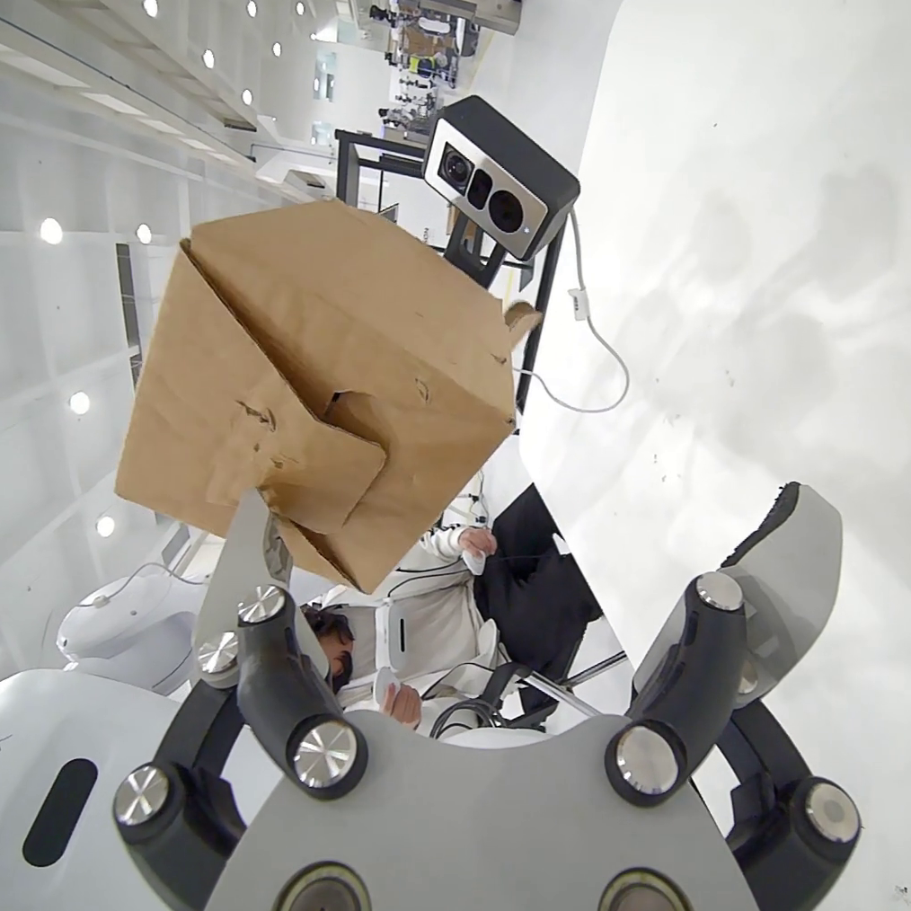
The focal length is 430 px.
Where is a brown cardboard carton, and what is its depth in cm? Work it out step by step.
Position in the image: (324, 364)
Edges: (158, 320), (492, 452)
Apparent size = sqrt((492 - 158)**2 + (452 - 320)**2) = 359 px
Physical size ~ 7.9 cm
Distance from the camera = focal length * physical size / apparent size = 430 * 7.9 / 359 = 9.5 cm
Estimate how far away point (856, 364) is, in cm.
19.7
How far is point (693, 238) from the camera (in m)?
0.329
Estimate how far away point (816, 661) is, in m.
0.206
